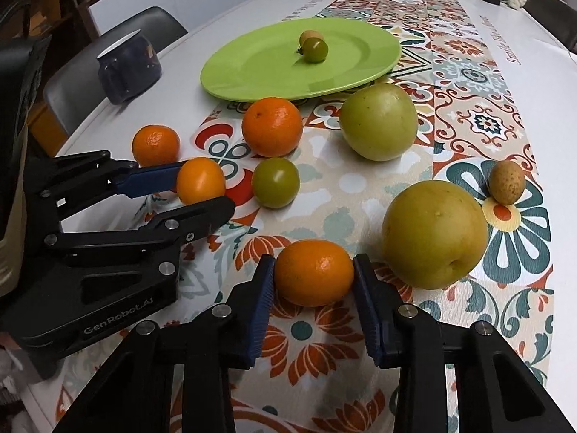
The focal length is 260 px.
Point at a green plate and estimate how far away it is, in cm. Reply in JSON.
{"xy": [259, 65], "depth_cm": 27.1}
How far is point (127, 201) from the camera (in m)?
0.179
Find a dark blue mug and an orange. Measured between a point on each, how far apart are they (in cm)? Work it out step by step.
Dark blue mug: pixel (129, 65), depth ≈ 26.2 cm
Orange: pixel (313, 271), depth ≈ 10.3 cm
Offset across the image ≈ 32.4 cm
Depth offset = 26.2 - 10.3 = 15.9 cm
Straight-line distance = sqrt(offset across the image^2 + depth offset^2) = sqrt(32.4^2 + 15.9^2) = 36.1 cm
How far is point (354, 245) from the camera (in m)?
0.138
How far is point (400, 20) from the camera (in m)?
0.355
